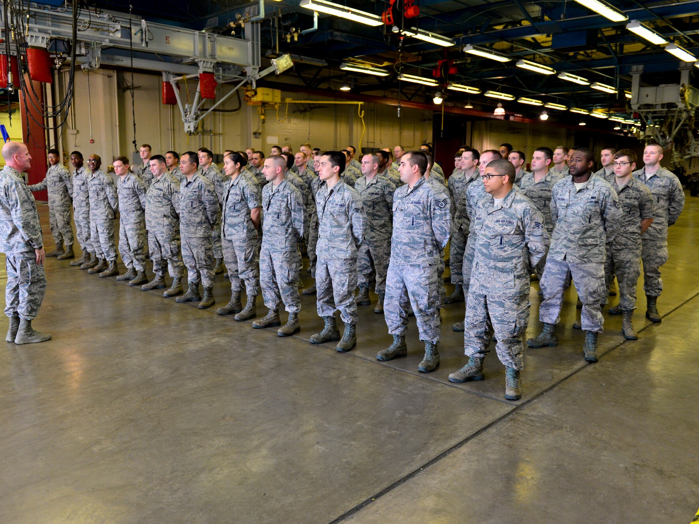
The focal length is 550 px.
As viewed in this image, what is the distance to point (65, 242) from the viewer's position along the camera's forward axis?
8903mm

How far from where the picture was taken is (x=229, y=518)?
246 cm

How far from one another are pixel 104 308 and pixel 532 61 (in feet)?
49.4

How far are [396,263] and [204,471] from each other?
2.08 metres

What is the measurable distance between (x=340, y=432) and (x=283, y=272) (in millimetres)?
2093

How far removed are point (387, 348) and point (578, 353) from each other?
1635 millimetres

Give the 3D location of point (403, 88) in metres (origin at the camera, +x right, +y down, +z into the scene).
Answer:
(2.15, -7.00, 22.35)

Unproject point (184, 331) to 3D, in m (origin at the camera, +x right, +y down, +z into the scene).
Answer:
(-1.58, 0.66, 5.25)

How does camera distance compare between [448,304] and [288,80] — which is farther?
[288,80]

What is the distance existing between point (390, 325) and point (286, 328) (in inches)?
45.9

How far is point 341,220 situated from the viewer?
15.1ft

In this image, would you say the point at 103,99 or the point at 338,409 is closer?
the point at 338,409

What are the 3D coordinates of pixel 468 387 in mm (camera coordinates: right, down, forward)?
(848, 898, 3961)

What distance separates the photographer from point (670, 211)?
5.83 meters

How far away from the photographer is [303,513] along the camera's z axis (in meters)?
2.51

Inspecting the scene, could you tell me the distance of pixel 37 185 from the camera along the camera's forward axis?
775cm

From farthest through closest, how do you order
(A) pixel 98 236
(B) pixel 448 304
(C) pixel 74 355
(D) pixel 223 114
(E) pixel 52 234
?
(D) pixel 223 114
(E) pixel 52 234
(A) pixel 98 236
(B) pixel 448 304
(C) pixel 74 355

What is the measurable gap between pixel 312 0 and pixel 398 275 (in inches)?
231

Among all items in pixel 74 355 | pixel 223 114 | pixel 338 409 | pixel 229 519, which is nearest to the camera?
pixel 229 519

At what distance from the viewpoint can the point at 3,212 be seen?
4.59m

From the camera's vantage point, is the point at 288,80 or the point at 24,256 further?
the point at 288,80

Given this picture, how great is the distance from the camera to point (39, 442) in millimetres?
3117

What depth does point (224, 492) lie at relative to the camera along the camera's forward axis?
2.66 m
